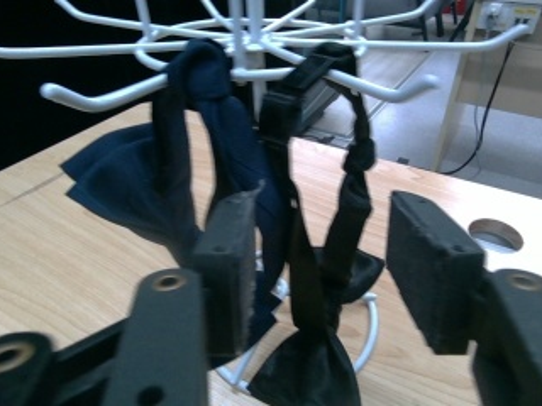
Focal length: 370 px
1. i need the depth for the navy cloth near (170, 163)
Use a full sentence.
The distance from the camera to the navy cloth near (170, 163) is 5.4 inches.
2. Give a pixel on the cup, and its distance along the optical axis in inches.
I don't see any cup in this image.
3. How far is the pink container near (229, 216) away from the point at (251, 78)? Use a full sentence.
I can't tell, because I don't see any pink container.
